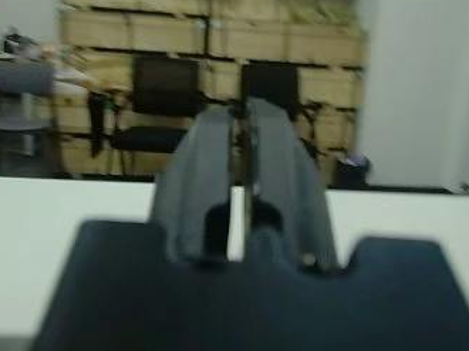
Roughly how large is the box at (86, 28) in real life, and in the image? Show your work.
True span ≈ 45.9 cm
Opposite edges: (62, 27), (130, 32)
Apparent span = √((130 − 62)² + (32 − 27)²) = 68 px
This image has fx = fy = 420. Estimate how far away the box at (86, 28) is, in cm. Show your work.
Distance = focal length × true span ÷ apparent span = 420 × 45.9 ÷ 68 = 283.5 cm
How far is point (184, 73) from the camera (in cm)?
249.6
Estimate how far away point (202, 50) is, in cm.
272.6
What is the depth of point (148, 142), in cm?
228.9
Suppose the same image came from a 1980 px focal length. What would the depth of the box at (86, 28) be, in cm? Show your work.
Distance = focal length × true span ÷ apparent span = 1980 × 45.9 ÷ 68 = 1336.5 cm
